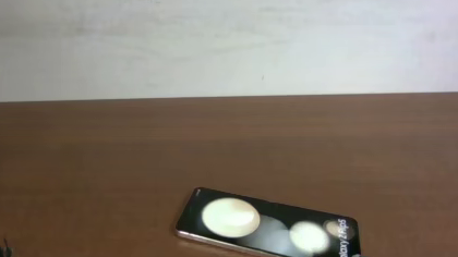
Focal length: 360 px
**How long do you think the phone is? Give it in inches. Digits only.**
6.5

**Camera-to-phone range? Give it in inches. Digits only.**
13.3

